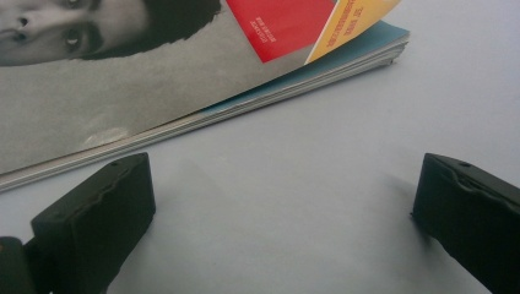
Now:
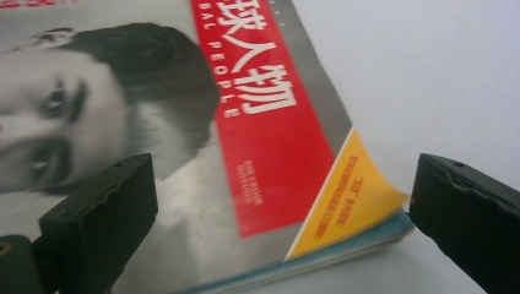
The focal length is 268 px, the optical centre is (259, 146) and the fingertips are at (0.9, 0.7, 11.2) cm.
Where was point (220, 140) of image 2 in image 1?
[230, 8]
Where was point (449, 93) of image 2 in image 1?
out of view
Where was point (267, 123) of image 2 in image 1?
out of view
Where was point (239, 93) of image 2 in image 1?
out of view
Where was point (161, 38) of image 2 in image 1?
out of view
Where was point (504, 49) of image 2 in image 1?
out of view
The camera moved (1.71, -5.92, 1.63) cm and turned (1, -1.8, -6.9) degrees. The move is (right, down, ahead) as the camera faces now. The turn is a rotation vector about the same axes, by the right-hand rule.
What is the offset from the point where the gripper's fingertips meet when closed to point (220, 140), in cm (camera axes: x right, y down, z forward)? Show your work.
Match in image 1: (230, 8)
Lens distortion: small
Corrected for the turn = (230, 8) rotated by (-1, 1.8, 6.9) degrees = (255, 12)
Disparity in y = 12 − 140 = -128 px
Pixels from centre = 12 − 146 = -134 px
Depth = (focal length × move down − pixels from centre × move ahead) ÷ disparity = (268 × (-5.92) − (-134) × 1.63) ÷ (-128) = (-1586.56 − (-218.42)) ÷ (-128) = -1368.14 ÷ (-128) = 10.7 cm
Right of the camera = (x − centre x) × depth ÷ focal length = (220 − 259) × 10.7 ÷ 268 = -1.6 cm
Down from the camera = (y − centre y) × depth ÷ focal length = (140 − 146) × 10.7 ÷ 268 = -0.2 cm
From the fingertips = (right, down, depth) − fingertips = (-1.6, -0.2, 10.7) − (0.9, 0.7, 11.2) = (-2.5, -0.9, -0.5) cm
Between the fingers? maybe
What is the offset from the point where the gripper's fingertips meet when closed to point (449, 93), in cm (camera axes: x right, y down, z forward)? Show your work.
Match in image 1: out of view, so can't triangulate
Estimated depth ≈ 14.6 cm
Right of the camera = (x − centre x) × depth ÷ focal length = (449 − 259) × 14.6 ÷ 268 = 10.4 cm
Down from the camera = (y − centre y) × depth ÷ focal length = (93 − 146) × 14.6 ÷ 268 = -2.9 cm
From the fingertips = (right, down, depth) − fingertips = (10.4, -2.9, 14.6) − (0.9, 0.7, 11.2) = (9.5, -3.6, 3.4) cm
Between the fingers? no
